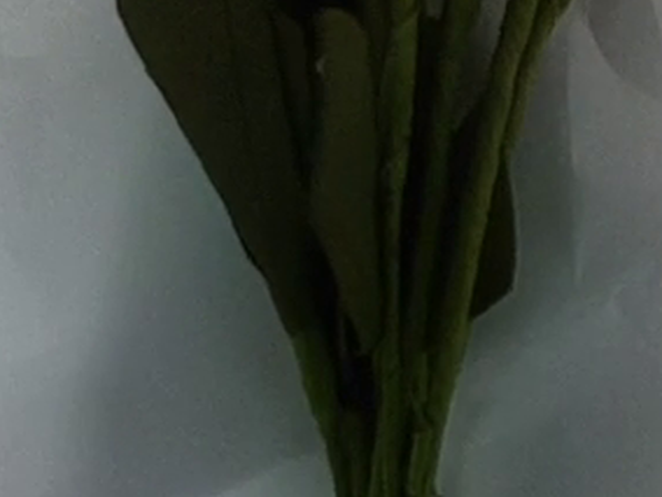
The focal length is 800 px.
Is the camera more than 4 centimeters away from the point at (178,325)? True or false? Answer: True
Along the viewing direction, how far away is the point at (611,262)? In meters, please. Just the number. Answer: 0.088
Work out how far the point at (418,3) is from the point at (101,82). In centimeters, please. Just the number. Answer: 4.2
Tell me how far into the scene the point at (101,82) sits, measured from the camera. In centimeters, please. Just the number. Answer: 9.7
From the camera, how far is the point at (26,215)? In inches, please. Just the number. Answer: 3.9
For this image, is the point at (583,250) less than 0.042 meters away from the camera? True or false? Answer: False
